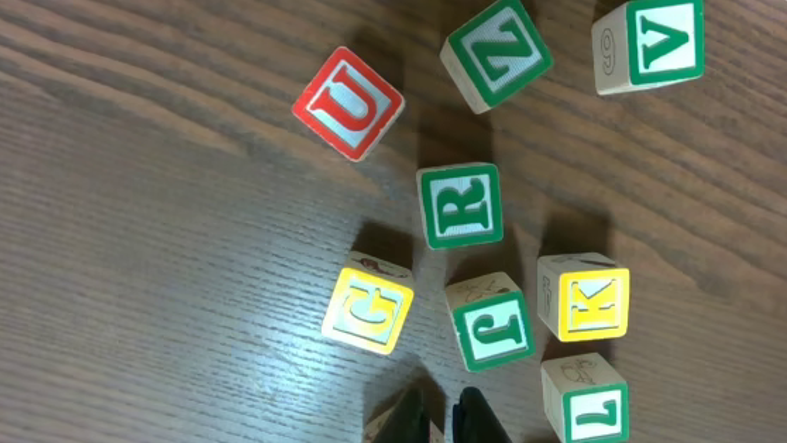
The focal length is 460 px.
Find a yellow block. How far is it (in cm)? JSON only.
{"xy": [593, 306], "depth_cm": 18.9}
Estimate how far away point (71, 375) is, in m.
0.206
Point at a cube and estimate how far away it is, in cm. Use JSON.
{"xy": [586, 390], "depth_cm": 19.8}
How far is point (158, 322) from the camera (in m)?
0.205
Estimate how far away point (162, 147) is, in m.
0.189
